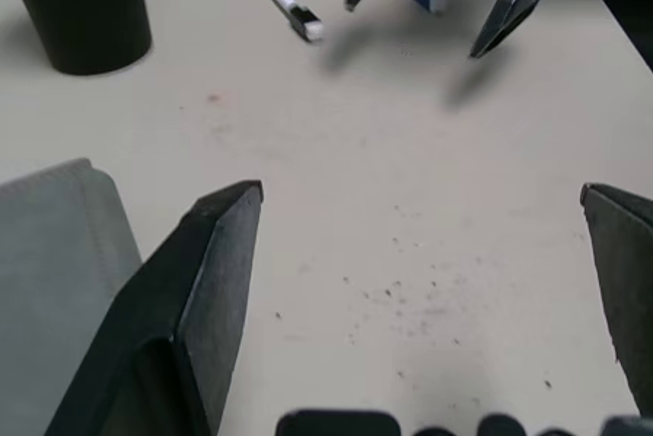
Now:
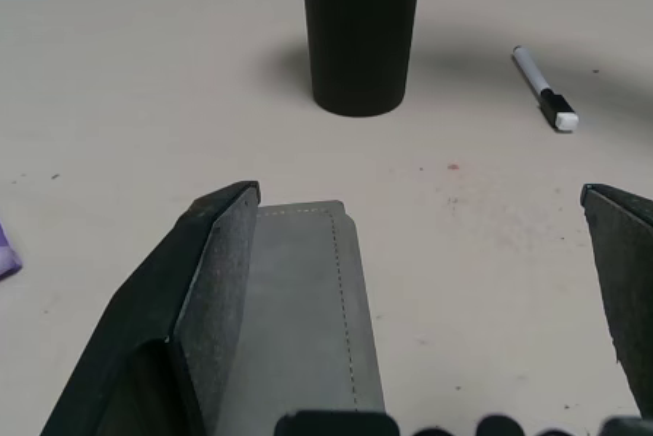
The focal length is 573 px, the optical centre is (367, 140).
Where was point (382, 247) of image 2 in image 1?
[151, 193]
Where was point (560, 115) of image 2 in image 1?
[307, 26]
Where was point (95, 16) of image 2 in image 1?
out of view
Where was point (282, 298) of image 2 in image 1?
[33, 270]
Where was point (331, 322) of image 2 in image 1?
[93, 277]
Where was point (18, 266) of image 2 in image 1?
out of view
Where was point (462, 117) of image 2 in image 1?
[216, 49]
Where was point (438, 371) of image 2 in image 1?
hidden
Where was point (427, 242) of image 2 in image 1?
[197, 176]
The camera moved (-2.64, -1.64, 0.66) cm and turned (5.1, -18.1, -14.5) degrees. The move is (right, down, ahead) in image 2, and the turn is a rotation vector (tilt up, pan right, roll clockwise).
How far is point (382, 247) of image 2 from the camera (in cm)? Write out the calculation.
In image 1: (151, 193)
Lens distortion: small
Without the rotation = (151, 193) rotated by (-5.1, 18.1, 14.5) degrees = (327, 209)
Parallax in x = 327 - 382 = -55 px
Pixels from centre = 327 - 367 = -40 px
Depth = (focal length * move right - pixels from centre * move ahead) / parallax = (573 * (-2.64) - (-40) * 0.66) / (-55) = (-1512.72 - (-26.4)) / (-55) = -1486.32 / (-55) = 27.0 cm
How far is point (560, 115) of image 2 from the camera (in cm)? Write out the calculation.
In image 1: (307, 26)
Lens distortion: small
Without the rotation = (307, 26) rotated by (-5.1, 18.1, 14.5) degrees = (512, 88)
Parallax in x = 512 - 560 = -48 px
Pixels from centre = 512 - 367 = 145 px
Depth = (focal length * move right - pixels from centre * move ahead) / parallax = (573 * (-2.64) - 145 * 0.66) / (-48) = (-1512.72 - 95.7) / (-48) = -1608.42 / (-48) = 33.5 cm
